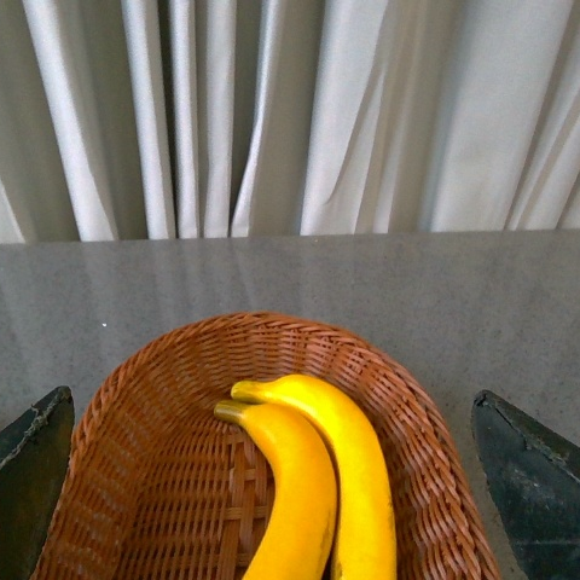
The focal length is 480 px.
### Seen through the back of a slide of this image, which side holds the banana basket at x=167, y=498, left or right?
Right

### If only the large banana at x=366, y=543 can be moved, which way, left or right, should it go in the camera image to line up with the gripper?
Left

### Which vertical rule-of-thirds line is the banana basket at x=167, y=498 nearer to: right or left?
Left

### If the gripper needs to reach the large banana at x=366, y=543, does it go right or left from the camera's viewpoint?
Right

